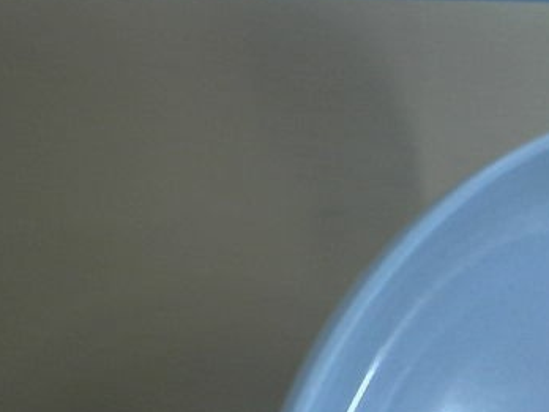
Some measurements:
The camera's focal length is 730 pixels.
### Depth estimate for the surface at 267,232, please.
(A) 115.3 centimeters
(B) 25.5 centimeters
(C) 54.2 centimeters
(B)

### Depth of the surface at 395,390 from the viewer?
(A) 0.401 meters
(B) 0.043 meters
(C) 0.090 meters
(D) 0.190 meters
(D)

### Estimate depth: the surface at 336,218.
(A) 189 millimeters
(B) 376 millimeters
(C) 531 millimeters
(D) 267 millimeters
(D)

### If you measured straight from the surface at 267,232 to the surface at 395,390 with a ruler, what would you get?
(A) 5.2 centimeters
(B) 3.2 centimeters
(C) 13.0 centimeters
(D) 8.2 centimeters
(D)

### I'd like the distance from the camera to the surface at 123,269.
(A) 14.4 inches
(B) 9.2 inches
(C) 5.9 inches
(B)

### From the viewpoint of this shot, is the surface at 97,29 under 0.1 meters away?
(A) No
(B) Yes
(A)

